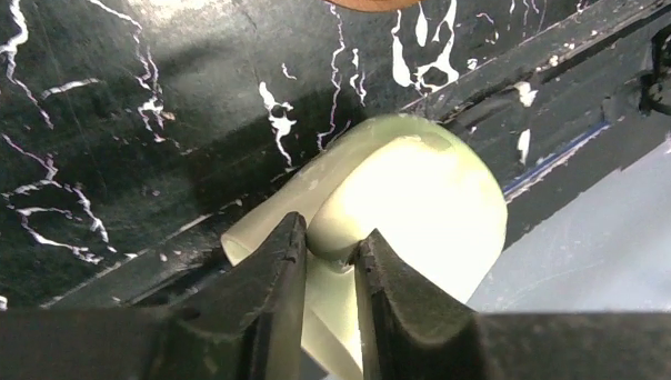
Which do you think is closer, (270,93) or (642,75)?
(270,93)

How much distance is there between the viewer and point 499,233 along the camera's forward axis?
191 millimetres

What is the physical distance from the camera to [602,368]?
0.103 feet

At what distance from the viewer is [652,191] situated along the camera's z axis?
1.504 feet

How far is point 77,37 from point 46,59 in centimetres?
1.1

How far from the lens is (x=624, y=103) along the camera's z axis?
0.351 meters

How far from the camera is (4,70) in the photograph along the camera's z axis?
5.54 inches

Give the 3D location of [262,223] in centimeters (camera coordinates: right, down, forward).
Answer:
(-2.5, 1.1, 16.6)

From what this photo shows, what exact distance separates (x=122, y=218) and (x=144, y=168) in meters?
0.022

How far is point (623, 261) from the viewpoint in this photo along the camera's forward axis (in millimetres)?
503

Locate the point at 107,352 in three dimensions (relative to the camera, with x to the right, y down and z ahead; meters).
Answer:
(-0.015, 0.011, 0.032)

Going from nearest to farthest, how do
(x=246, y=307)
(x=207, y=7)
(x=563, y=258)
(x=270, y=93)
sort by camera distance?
(x=246, y=307) → (x=207, y=7) → (x=270, y=93) → (x=563, y=258)

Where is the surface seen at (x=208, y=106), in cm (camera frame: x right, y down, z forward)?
(-4.8, -3.2, 18.0)

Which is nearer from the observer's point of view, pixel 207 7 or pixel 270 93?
pixel 207 7

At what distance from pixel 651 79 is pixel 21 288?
0.409 metres

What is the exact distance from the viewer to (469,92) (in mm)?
256

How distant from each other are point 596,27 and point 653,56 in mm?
87

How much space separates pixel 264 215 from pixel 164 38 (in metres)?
0.069

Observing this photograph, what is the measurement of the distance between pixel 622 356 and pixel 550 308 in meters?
0.470

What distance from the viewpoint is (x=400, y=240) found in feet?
0.532

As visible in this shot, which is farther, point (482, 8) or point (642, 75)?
point (642, 75)

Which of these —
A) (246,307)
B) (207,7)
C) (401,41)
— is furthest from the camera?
(401,41)

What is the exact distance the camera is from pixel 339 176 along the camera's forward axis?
0.159 meters
